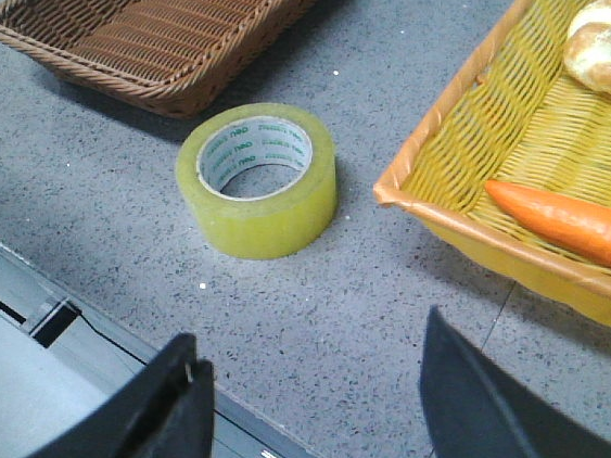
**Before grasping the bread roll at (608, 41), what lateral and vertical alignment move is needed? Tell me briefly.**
Move the gripper 22.0 cm right and 5.6 cm up.

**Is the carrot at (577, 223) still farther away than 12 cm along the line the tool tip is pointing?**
Yep

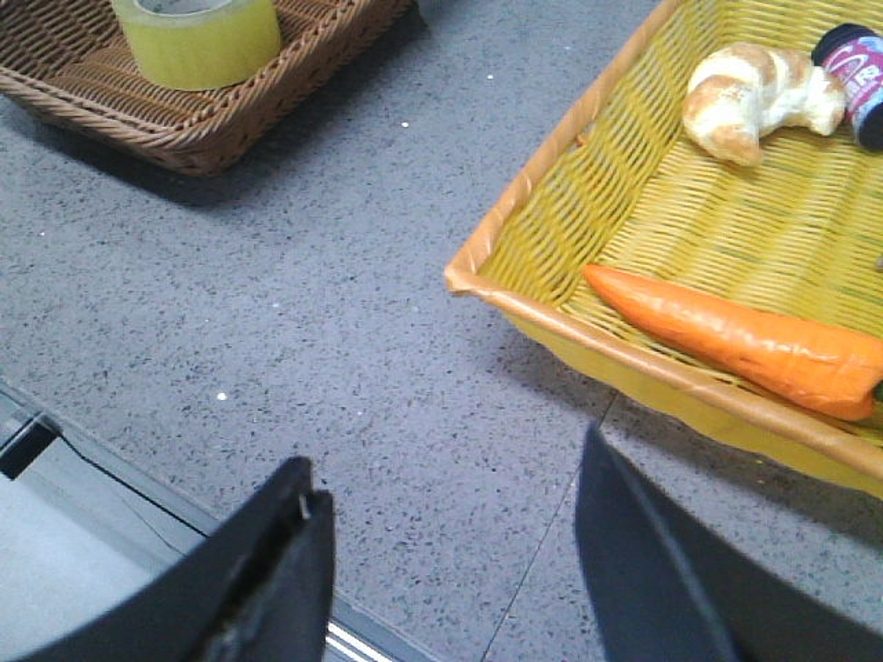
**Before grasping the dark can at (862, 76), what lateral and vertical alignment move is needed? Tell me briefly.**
Move the gripper 25.8 cm right and 6.1 cm up.

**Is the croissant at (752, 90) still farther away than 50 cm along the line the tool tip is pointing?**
Nope

